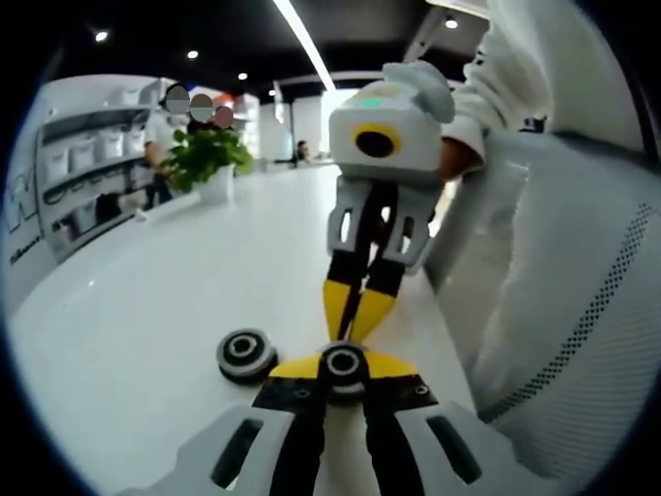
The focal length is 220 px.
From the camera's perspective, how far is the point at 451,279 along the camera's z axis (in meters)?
0.23

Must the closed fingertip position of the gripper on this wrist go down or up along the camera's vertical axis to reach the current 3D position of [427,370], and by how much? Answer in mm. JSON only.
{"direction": "down", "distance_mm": 22}

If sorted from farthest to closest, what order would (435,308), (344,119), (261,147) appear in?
(261,147) → (435,308) → (344,119)

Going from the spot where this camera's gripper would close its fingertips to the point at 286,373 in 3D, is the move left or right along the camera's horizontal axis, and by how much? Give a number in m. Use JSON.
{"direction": "left", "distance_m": 0.027}

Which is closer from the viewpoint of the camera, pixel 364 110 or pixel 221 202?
pixel 364 110

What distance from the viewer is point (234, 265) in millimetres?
277

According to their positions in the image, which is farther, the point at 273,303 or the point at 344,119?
the point at 273,303

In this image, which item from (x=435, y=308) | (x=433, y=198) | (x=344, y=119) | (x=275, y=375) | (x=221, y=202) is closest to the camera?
(x=275, y=375)

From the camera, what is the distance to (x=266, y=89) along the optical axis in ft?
12.09

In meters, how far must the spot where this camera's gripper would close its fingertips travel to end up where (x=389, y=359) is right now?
0.03

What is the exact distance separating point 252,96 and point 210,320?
16.955 ft

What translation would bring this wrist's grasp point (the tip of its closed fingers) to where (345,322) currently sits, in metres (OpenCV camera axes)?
(0.002, -0.011, 0.029)

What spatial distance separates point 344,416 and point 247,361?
69mm

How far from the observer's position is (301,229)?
1.279ft

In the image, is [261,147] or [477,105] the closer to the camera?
[477,105]

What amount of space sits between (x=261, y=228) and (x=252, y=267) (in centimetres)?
15.6

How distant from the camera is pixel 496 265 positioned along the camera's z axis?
0.17m

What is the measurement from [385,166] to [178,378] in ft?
0.70

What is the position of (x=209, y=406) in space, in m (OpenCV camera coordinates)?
(-0.084, 0.100, 0.099)

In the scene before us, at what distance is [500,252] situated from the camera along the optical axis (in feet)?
0.55

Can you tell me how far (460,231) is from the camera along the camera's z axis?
22.9 cm

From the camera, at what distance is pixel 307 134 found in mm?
4544

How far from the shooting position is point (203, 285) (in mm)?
231

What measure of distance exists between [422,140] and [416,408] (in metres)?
0.13

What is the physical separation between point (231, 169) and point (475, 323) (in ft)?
2.75

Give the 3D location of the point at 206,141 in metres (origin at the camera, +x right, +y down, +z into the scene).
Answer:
(-0.439, -0.377, 0.567)

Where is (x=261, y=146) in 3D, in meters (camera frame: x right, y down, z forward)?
(-1.727, -2.462, 4.381)
